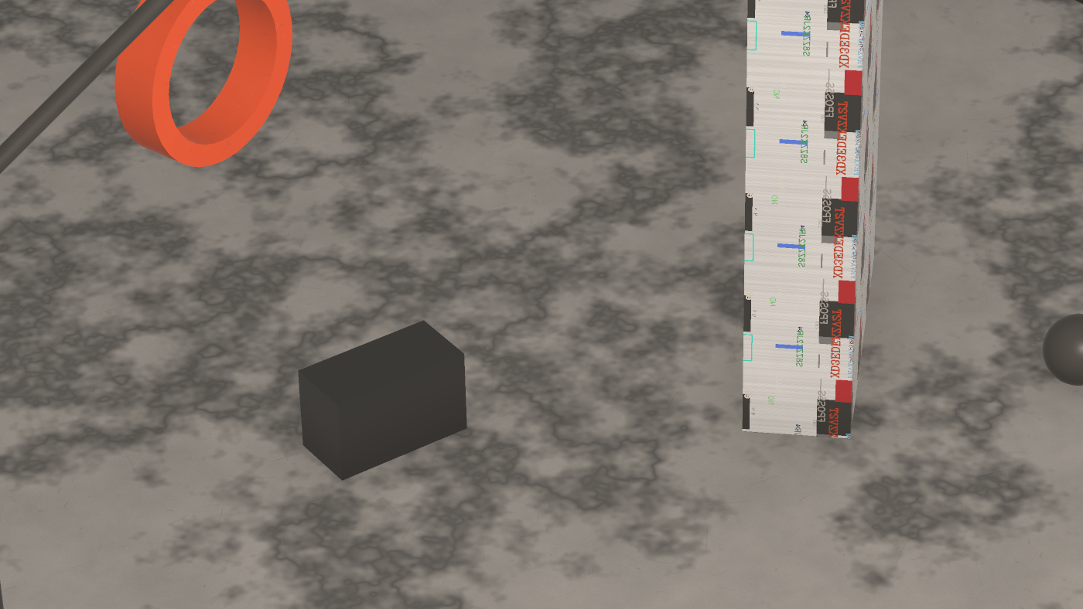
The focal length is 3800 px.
Work out how far the spot at (824, 233) is from the camera's viewpoint. Answer in feet. Round it.

approximately 7 feet

Calculate the distance from the spot at (534, 132) to the block seen at (383, 399). Answer in feet. Round it.

approximately 1 foot

Please report the distance between the lens and the block seen at (383, 399). Answer in feet. Round it.

approximately 7 feet

What's the camera's distance to the spot at (411, 375) in feet? Round it.

approximately 7 feet

Along the viewing direction, how far away is the spot at (236, 607) in feet? Round it.

approximately 6 feet

From where this photo was taken, how far away is the spot at (822, 63) in feet? Round it.

approximately 6 feet

How far from the camera would you say the spot at (818, 345) is in feet? Round it.

approximately 7 feet

